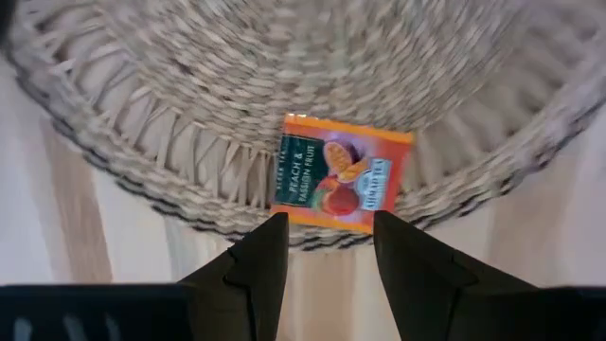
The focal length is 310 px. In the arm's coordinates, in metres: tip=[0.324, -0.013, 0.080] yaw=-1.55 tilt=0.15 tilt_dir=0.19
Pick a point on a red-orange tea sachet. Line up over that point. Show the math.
Red-orange tea sachet: pixel (342, 174)
Spot straight below the gripper: (325, 177)
Gap right in the image ≈ 0.010 m
Gap up in the image ≈ 0.002 m
Image right, in the arm's axes = (cos(yaw), sin(yaw)) = (cos(-1.55), sin(-1.55)) = (0.021, -1.000)
Image up, in the arm's axes = (-sin(yaw), cos(yaw)) = (1.000, 0.021)
Move = gap right · image right + gap up · image up = 0.010 · (0.021, -1.000) + 0.002 · (1.000, 0.021) = (0.002, -0.010) m
Target = tip + move = (0.324, -0.013) + (0.002, -0.010) = (0.326, -0.023) m
Distance to move = √(0.002² + (-0.010)²) = 0.010 m
Lined up already (within 0.02 m)? 0.010 < 0.02, so yes
